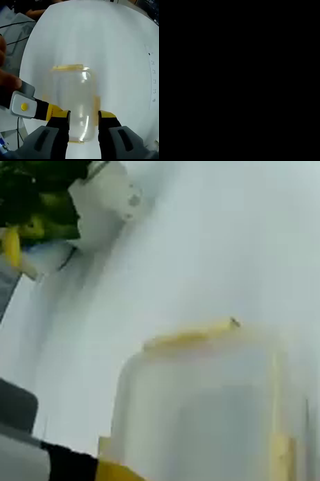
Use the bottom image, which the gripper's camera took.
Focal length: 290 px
Q: What's the z-distance of the potted plant at column 28, row 178 from the camera, in centimetres? Tell me briefly.
A: I'd say 37.9 centimeters.
Q: Okay, the spot at pixel column 301, row 254 versus the spot at pixel column 57, row 168: which one's closer to the camera? Tell me briefly.
A: The spot at pixel column 301, row 254 is closest.
Q: Compare the depth of the spot at pixel column 299, row 386 and the spot at pixel column 157, row 186. Which is farther? Tell me briefly.
A: That's the spot at pixel column 157, row 186.
Q: When you look at this photo, can you tell me which of the two, the spot at pixel column 201, row 161 or the spot at pixel column 305, row 423, is positioned farther away from the camera that took it? Tell me briefly.
A: The spot at pixel column 201, row 161 is more distant.
